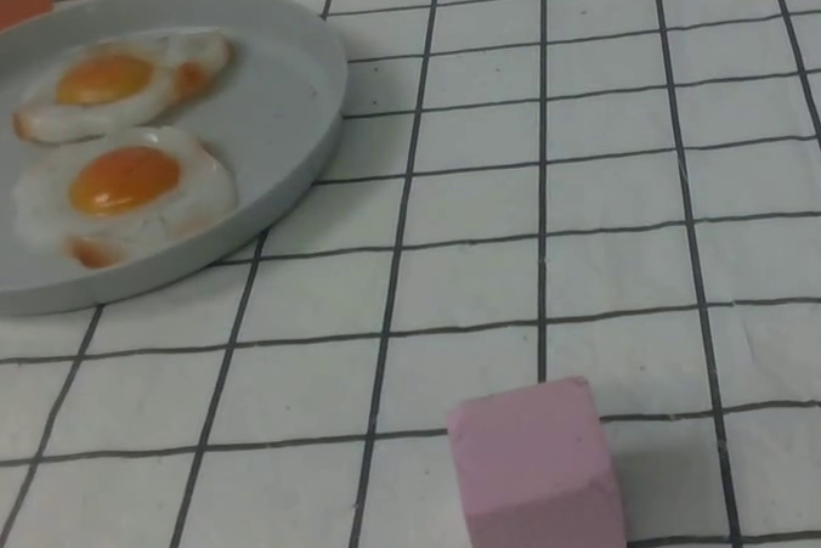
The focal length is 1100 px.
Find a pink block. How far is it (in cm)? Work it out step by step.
Pixel: (530, 442)
Edge pixels: (463, 504), (612, 470)
Size in pixels = √((612 - 463)² + (504 - 470)²) = 153 px
Actual size ≈ 3.4 cm
Depth = focal length · actual size / size in pixels = 1100 · 3.4 / 153 = 24.4 cm
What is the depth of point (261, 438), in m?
0.310
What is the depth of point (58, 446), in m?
0.317
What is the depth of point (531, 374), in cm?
31.4
